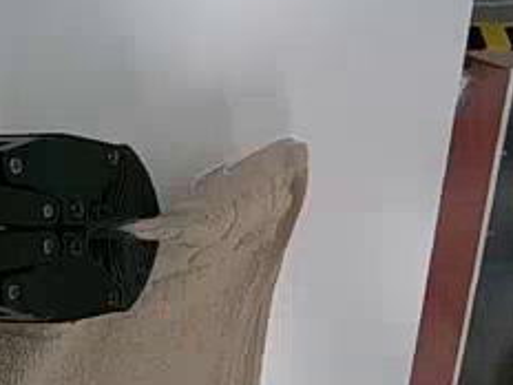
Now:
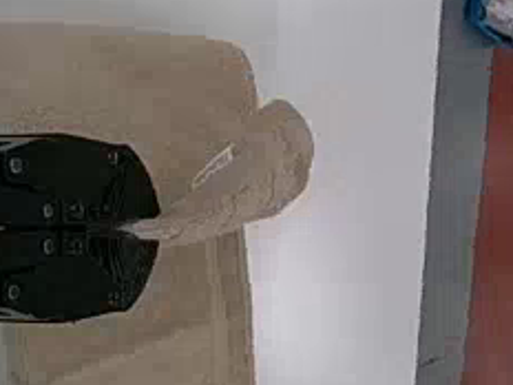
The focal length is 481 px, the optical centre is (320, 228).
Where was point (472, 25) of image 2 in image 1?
hidden
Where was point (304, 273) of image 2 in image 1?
out of view
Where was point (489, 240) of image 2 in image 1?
hidden
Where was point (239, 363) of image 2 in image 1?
out of view
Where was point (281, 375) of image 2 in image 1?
out of view
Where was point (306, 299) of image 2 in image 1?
out of view
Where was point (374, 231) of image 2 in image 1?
out of view
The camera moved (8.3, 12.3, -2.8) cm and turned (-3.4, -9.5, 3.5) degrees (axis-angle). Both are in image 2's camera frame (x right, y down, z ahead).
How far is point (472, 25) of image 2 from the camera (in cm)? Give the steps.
In image 1: hidden, so can't triangulate
Depth by eye ≈ 191.7 cm
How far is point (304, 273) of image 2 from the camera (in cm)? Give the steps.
In image 1: out of view, so can't triangulate
Depth by eye ≈ 46.0 cm
